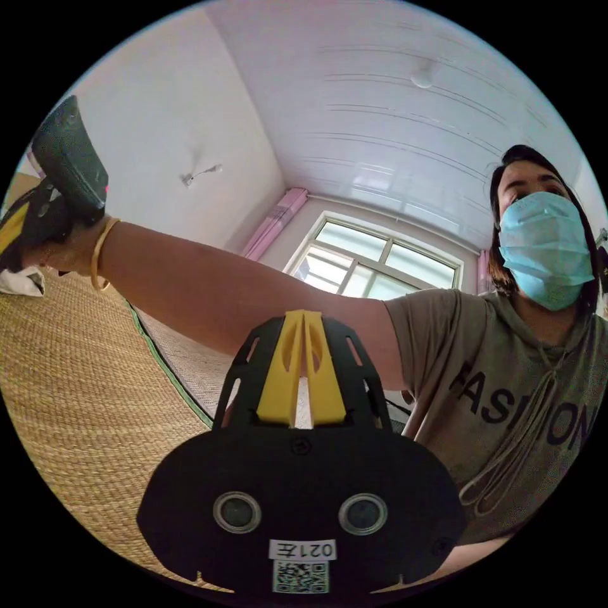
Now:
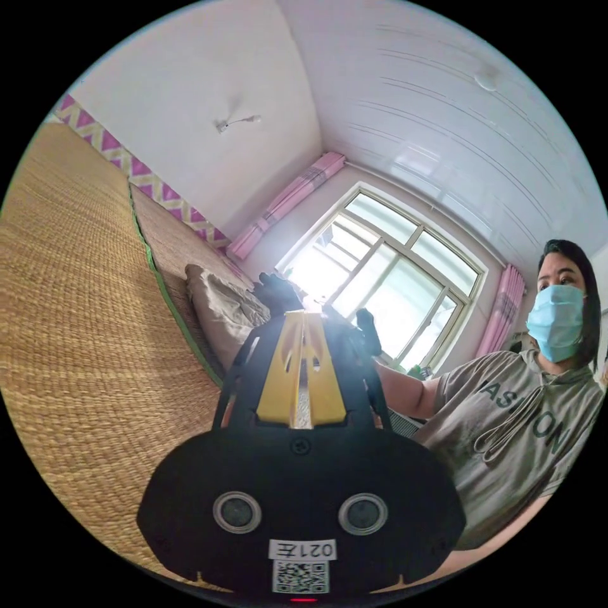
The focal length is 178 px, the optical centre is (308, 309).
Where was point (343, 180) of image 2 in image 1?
[309, 212]
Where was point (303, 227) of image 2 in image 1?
[280, 264]
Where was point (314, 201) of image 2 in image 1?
[288, 238]
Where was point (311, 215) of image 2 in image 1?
[288, 251]
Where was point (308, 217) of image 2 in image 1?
[285, 254]
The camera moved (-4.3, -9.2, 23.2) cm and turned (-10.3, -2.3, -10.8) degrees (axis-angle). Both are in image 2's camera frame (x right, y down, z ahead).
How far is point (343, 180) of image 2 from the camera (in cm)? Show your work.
Same point in image 1: (309, 212)
Lens distortion: too large to triangulate
Depth by eye ≈ 300.1 cm
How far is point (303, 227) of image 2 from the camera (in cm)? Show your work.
Same point in image 1: (280, 264)
Lens distortion: small
Without the rotation = (280, 264) rotated by (10.3, 2.3, 10.8) degrees = (298, 224)
Disparity in x = 298 - 303 = -5 px, too small to triangulate
Depth by eye ≈ 289.7 cm
